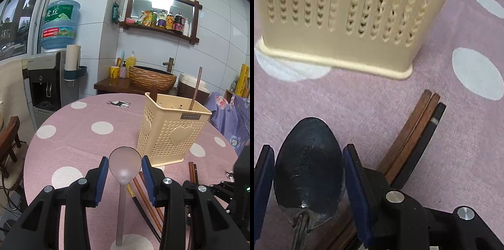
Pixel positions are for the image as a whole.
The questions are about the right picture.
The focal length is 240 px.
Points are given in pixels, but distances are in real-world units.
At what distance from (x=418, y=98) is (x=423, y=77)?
0.03m

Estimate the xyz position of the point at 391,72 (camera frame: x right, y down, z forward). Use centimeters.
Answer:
(1.1, -4.3, 19.7)

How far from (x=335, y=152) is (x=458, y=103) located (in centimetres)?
13.4

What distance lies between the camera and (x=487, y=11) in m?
0.33

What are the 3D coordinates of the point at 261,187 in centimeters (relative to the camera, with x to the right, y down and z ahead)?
(-4.3, 2.5, 8.3)

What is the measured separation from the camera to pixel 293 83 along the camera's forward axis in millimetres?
172

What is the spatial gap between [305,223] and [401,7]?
136mm

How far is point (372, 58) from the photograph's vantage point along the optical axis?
0.18 m

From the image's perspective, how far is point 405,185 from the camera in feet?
0.52

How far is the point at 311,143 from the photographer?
4.26 inches

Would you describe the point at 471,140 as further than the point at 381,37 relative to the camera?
Yes

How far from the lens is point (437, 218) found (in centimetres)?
8.2

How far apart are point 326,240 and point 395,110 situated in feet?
0.34

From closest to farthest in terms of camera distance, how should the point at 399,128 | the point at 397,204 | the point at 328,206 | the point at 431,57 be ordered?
the point at 397,204 → the point at 328,206 → the point at 399,128 → the point at 431,57

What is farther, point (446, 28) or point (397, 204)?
point (446, 28)

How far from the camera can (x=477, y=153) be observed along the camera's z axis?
18.7 centimetres

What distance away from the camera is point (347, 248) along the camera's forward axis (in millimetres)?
125
